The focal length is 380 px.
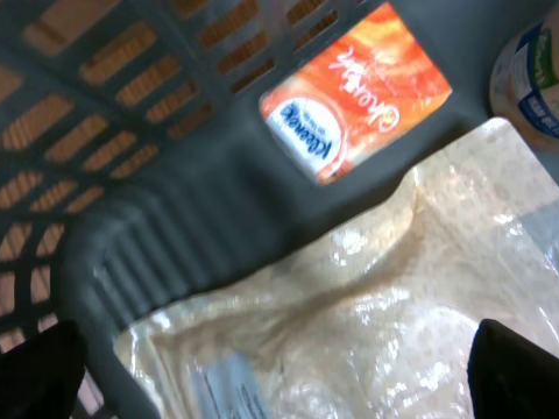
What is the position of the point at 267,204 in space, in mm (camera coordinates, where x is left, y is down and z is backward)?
(7, -3, -203)

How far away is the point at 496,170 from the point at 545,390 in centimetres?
13.2

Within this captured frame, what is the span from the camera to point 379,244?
0.183 m

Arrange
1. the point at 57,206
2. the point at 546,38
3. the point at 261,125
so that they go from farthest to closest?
the point at 261,125 → the point at 57,206 → the point at 546,38

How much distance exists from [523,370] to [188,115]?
6.06 inches

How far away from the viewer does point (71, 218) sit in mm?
190

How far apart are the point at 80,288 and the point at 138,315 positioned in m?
0.036

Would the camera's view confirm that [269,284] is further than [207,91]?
Yes

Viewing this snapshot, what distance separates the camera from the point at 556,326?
0.167 m

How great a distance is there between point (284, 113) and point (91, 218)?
4.66 inches

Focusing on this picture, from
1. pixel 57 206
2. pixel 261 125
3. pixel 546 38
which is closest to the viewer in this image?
pixel 546 38

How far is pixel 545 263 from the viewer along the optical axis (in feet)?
0.557

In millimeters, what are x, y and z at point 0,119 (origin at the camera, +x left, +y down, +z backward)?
(84, -27, -108)

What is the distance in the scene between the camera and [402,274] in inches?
7.05

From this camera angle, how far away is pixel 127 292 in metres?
0.210

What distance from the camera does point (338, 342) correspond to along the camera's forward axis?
0.179 m

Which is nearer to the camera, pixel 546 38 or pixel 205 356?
pixel 546 38

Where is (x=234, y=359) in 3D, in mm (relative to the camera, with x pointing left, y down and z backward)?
(22, 73, -184)

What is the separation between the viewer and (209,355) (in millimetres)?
188

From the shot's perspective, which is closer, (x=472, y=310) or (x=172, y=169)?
(x=472, y=310)

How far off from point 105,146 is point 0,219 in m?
0.054

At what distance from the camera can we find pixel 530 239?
0.172 metres

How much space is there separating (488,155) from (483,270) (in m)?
0.052
